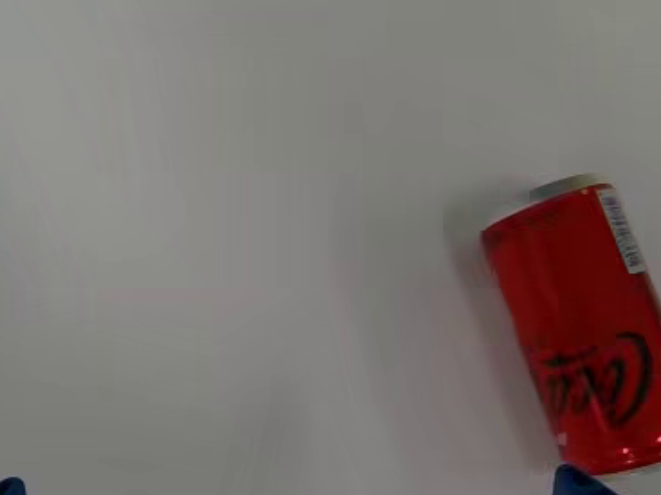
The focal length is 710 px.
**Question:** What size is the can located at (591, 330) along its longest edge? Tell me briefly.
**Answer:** Estimated 103 millimeters.

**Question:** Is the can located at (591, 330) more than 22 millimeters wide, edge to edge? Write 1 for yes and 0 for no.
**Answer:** 1

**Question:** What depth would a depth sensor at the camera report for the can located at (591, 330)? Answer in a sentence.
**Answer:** The can located at (591, 330) sits about 246 millimeters away.

